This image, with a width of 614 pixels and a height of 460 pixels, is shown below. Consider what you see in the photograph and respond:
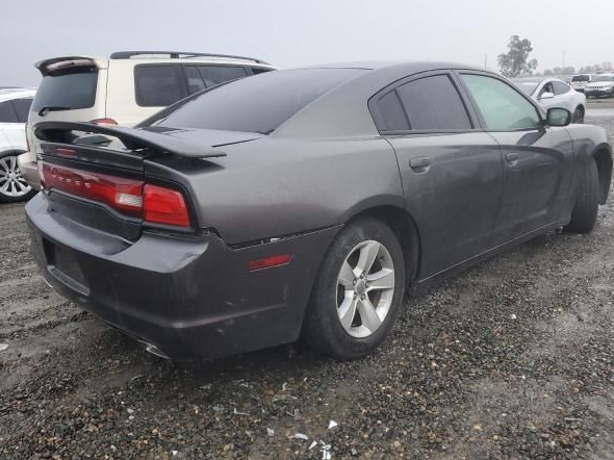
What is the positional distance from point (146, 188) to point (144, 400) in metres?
0.99

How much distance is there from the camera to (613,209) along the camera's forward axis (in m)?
5.63

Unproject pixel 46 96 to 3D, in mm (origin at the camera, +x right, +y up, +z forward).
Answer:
(-2870, 1472, 5784)

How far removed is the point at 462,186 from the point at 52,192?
2244 mm

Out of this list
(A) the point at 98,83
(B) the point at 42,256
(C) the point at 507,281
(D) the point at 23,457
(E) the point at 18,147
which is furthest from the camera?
(E) the point at 18,147

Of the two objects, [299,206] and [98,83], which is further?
[98,83]

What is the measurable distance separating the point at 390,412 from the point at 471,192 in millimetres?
1467

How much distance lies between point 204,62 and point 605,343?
17.6ft

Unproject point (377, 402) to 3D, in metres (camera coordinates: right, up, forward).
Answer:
(0.31, -0.77, 2.36)

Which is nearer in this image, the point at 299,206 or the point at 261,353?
the point at 299,206

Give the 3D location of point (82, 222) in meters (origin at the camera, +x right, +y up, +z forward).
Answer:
(-1.05, 0.04, 2.45)

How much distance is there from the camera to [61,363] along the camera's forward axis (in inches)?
108

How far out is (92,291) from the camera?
232 cm

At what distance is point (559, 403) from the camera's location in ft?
7.59

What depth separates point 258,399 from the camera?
2410mm

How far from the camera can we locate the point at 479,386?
2.46m

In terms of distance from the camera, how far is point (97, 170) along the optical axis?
230cm

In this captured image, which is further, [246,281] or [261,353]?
[261,353]

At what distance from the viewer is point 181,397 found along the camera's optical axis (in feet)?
7.95

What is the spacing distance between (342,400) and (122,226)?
123 cm

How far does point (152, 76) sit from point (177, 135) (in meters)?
3.70

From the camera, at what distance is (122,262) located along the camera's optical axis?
210 cm

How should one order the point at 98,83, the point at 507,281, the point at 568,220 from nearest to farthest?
1. the point at 507,281
2. the point at 568,220
3. the point at 98,83
